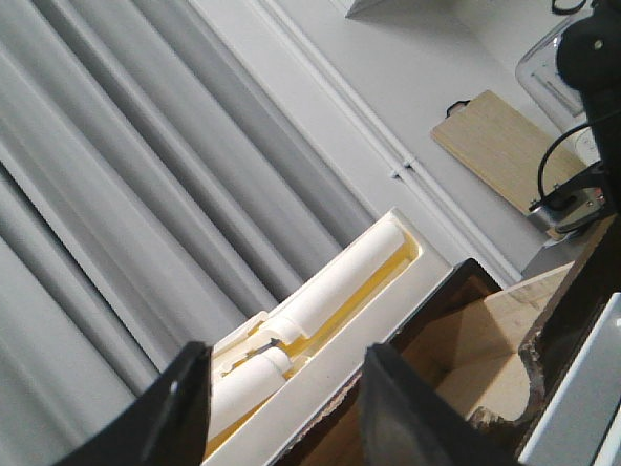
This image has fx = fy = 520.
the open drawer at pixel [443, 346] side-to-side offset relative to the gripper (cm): 15.2 right
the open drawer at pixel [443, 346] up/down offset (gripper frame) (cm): 19.9 down
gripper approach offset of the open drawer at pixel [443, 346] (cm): 31.7
